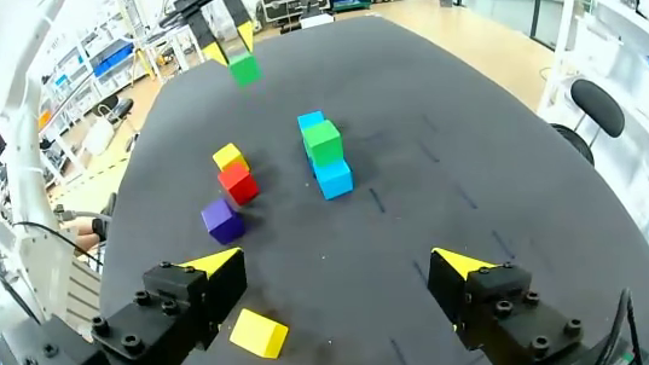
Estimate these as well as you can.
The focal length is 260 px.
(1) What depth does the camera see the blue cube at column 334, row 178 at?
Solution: approx. 241 mm
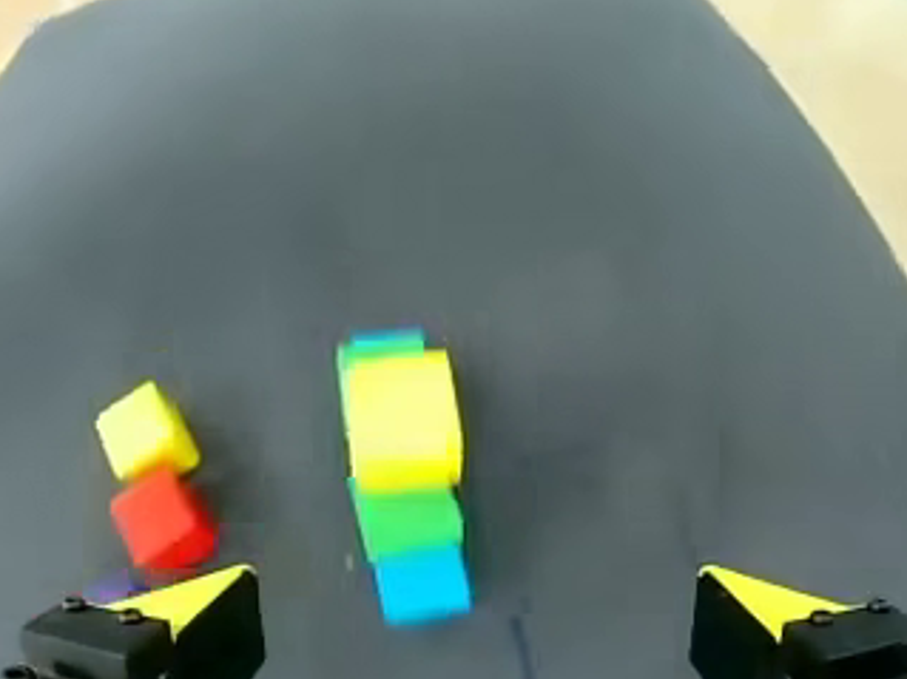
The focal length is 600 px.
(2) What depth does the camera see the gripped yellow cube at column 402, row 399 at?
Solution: approx. 166 mm
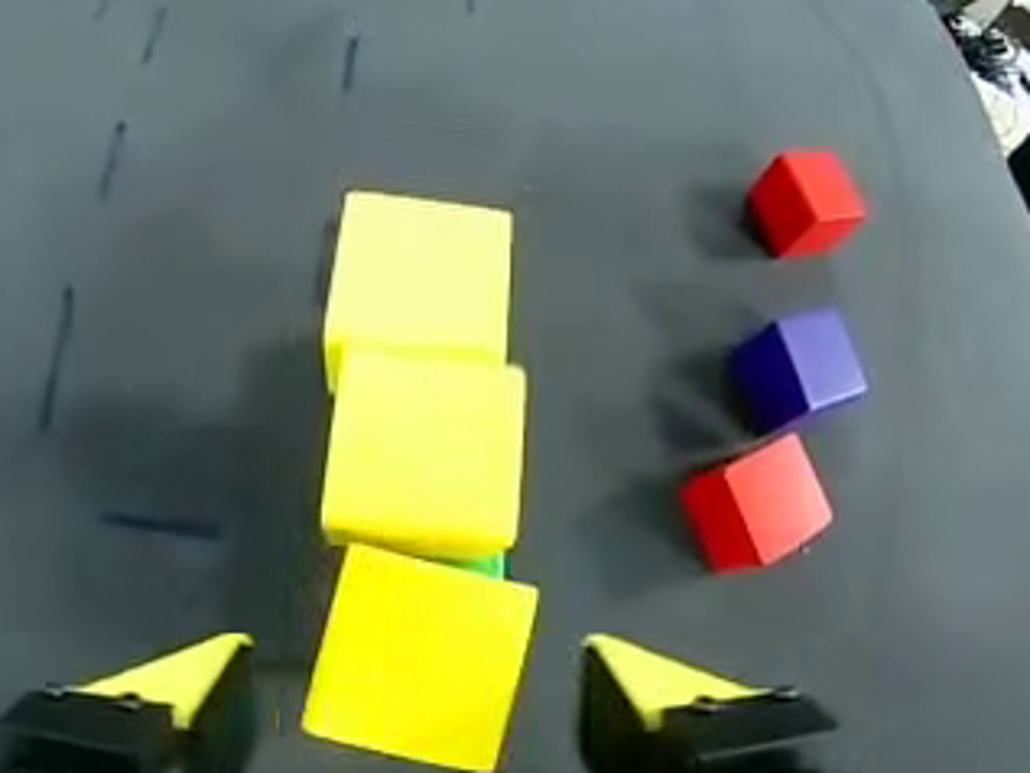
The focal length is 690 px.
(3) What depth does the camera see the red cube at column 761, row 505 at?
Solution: approx. 171 mm
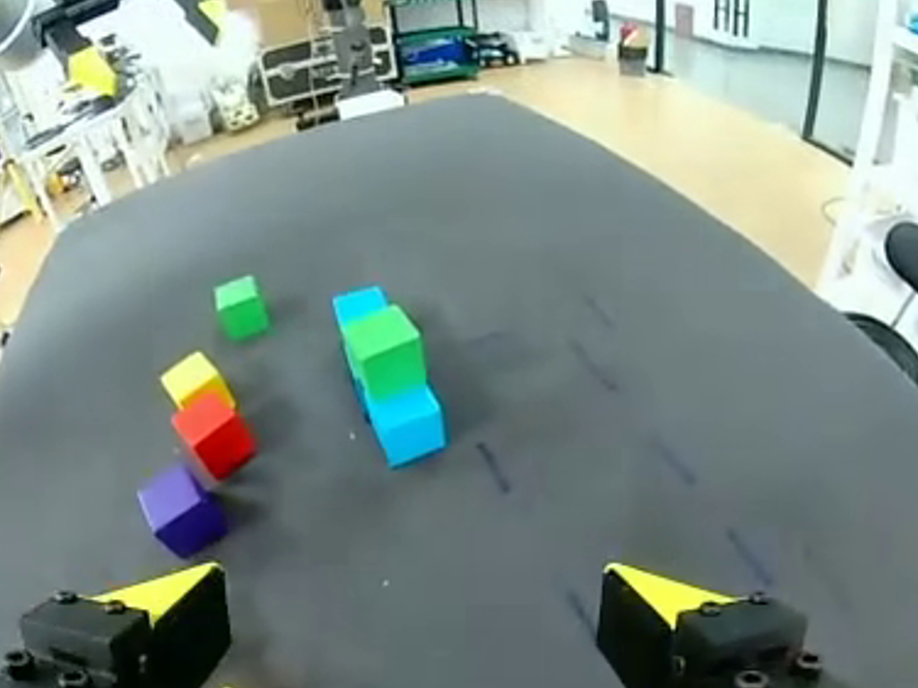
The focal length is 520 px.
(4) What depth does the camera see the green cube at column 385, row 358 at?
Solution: approx. 234 mm
